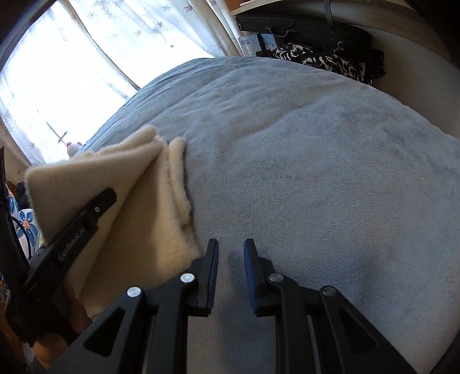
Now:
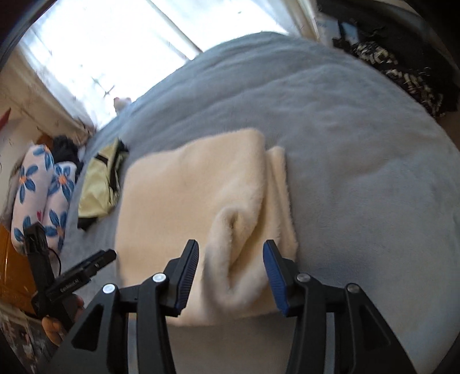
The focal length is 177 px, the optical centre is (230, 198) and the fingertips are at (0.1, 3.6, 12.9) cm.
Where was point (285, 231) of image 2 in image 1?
[176, 204]
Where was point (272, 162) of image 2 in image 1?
[169, 150]
